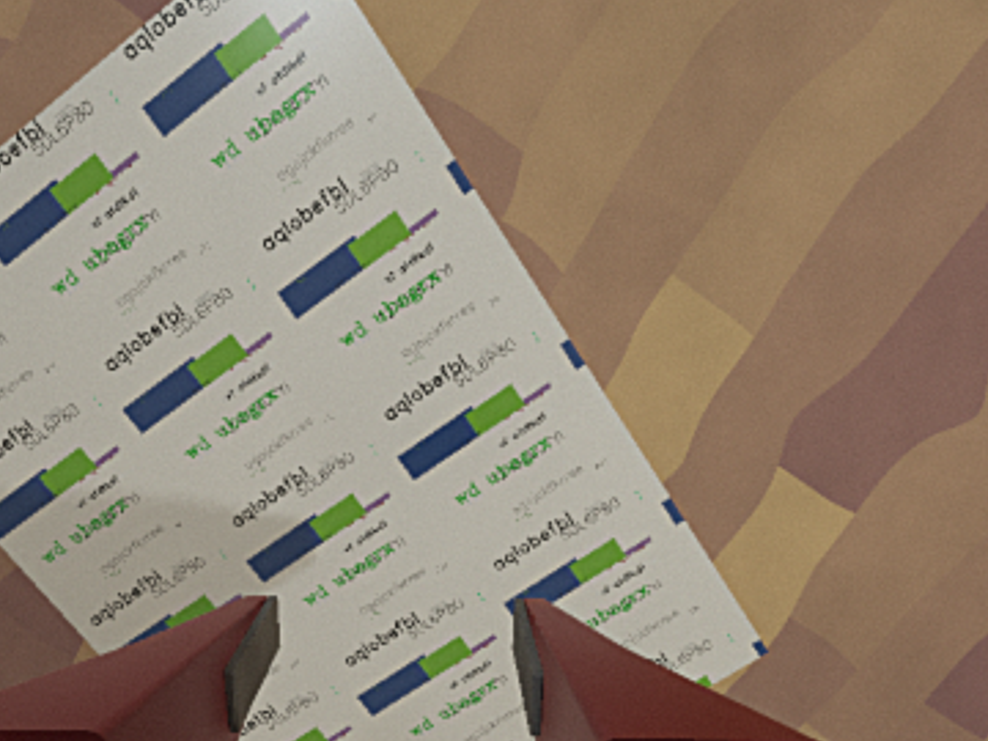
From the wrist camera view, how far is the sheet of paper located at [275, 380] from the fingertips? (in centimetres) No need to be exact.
around 11 centimetres

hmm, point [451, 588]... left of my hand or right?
right

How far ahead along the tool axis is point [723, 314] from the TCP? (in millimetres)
around 87 millimetres

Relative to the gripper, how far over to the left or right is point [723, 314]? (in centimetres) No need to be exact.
right: 11 centimetres

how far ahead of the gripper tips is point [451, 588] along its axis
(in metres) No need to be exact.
around 0.08 metres

